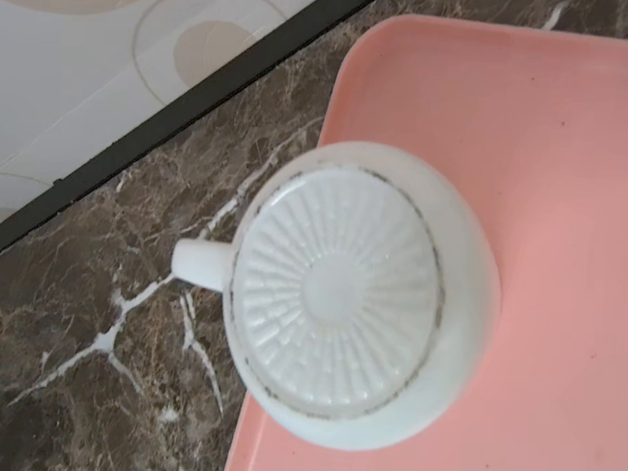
Question: Who is nearer to the camera, the spot at (x=624, y=150) or the spot at (x=7, y=324)?
a: the spot at (x=7, y=324)
b: the spot at (x=624, y=150)
Answer: b

Question: Which has the lower depth value, the spot at (x=430, y=23) or the spot at (x=536, y=445)?
a: the spot at (x=430, y=23)
b: the spot at (x=536, y=445)
Answer: b

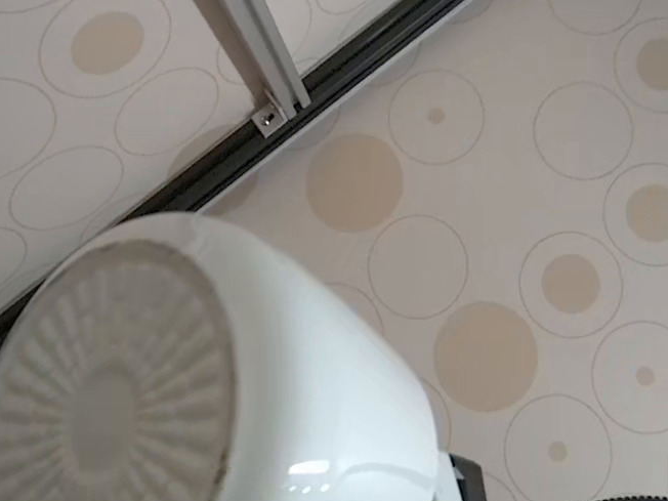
Question: Who is nearer to the camera, the spot at (x=189, y=472) or the spot at (x=128, y=158)?
a: the spot at (x=128, y=158)
b: the spot at (x=189, y=472)
Answer: b

Question: Which has the lower depth value, the spot at (x=4, y=383) or the spot at (x=636, y=162)?
a: the spot at (x=636, y=162)
b: the spot at (x=4, y=383)
Answer: b

